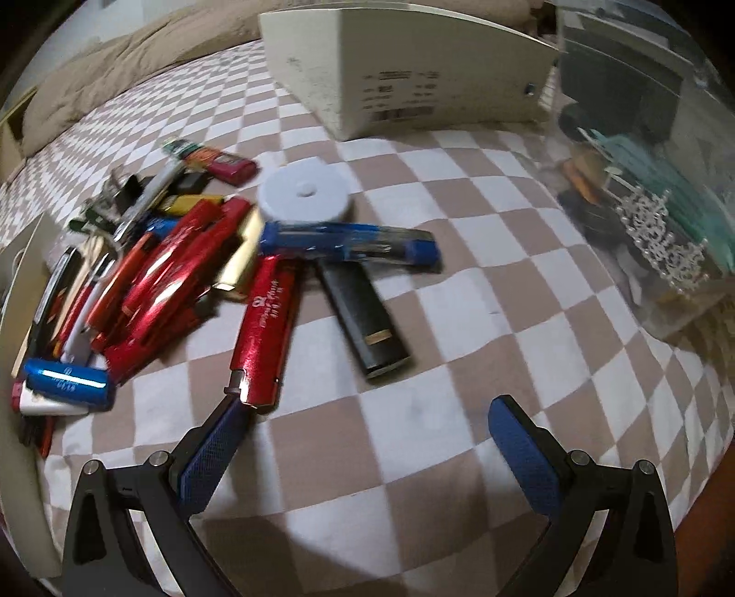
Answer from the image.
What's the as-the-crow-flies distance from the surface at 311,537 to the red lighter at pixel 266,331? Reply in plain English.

About 0.09 m.

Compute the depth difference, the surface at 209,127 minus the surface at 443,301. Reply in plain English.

0.08 m behind.

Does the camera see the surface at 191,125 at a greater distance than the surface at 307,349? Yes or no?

Yes

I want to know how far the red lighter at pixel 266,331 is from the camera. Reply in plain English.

It's 0.11 m away.

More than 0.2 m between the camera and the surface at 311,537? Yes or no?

No

